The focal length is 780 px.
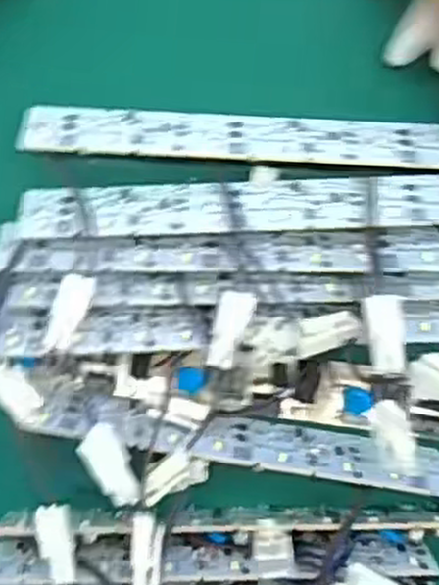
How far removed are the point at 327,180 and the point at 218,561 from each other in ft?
0.481

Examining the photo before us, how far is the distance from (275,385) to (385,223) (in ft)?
0.249

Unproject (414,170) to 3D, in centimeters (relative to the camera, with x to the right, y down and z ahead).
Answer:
(7.3, -4.7, 29.5)

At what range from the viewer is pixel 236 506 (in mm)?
318

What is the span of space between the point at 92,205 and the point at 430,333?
134 millimetres

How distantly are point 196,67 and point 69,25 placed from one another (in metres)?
0.063

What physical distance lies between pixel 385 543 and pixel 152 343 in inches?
4.53

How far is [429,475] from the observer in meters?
0.303

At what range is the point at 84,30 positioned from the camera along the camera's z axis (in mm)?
344

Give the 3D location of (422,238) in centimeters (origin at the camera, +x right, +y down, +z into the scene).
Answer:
(7.6, -2.1, 29.7)

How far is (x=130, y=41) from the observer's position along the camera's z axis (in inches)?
13.86

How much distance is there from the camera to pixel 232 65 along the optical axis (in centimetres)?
35.9

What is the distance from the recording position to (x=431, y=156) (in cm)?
29.6

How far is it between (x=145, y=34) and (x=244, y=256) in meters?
0.132

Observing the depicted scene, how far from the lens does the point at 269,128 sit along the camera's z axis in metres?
0.300

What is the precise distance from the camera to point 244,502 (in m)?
0.319

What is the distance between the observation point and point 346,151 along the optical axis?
29.4 centimetres

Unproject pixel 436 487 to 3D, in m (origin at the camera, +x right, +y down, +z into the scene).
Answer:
(0.078, 0.069, 0.299)
